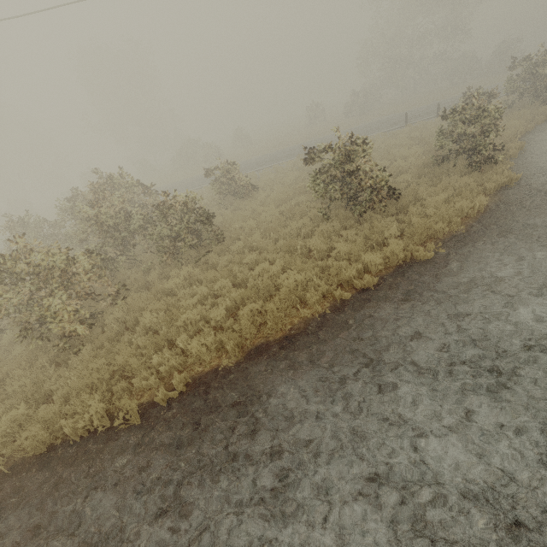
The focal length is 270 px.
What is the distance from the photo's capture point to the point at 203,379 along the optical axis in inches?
223

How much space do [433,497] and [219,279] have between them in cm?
662

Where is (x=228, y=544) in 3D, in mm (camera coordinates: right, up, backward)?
(-563, -3396, -3434)

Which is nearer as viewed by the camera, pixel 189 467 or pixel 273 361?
pixel 189 467

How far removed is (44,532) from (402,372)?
238 inches

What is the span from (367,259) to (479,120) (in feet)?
25.1

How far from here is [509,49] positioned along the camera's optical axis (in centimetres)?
3039

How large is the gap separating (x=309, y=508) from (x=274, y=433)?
3.57 feet

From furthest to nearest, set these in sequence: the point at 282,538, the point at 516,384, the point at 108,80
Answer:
the point at 108,80
the point at 516,384
the point at 282,538

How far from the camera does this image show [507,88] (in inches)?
624

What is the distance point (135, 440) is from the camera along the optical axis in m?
4.91

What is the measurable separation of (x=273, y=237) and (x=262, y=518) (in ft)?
26.2

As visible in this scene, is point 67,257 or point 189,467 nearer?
point 189,467

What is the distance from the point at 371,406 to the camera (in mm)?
4383

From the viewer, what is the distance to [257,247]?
32.9 ft

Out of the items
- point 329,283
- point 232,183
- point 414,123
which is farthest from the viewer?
point 414,123

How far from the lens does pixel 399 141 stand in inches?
666

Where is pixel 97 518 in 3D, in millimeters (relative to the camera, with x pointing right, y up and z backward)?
(-2591, -3613, -4035)

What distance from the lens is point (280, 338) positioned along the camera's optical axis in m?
6.05

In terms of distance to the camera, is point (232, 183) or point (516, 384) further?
point (232, 183)
